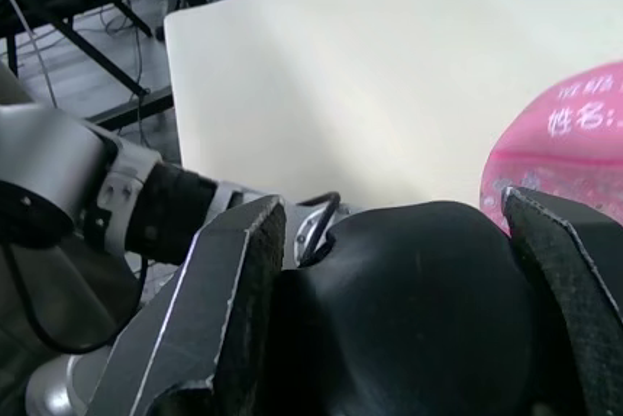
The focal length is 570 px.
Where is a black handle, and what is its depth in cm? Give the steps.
Location: (404, 339)
Endpoints: (268, 363), (573, 363)
Size in the image = 573 − 268 = 305 px
Real size ≈ 4.1 cm
Depth = focal length × real size / size in the image = 570 × 4.1 / 305 = 7.7 cm
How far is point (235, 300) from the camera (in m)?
0.069
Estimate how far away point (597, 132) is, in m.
0.274
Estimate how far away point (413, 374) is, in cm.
7.0
